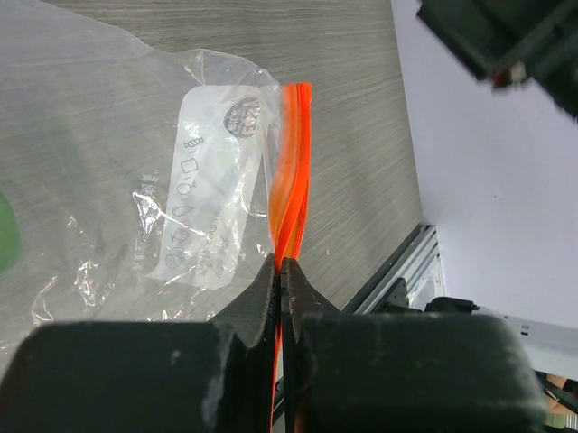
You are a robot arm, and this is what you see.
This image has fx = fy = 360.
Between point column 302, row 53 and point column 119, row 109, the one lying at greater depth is point column 302, row 53.
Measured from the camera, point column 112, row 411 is 29 millimeters away.
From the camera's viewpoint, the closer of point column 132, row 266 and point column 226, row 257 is point column 132, row 266.
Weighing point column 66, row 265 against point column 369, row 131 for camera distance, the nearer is point column 66, row 265.
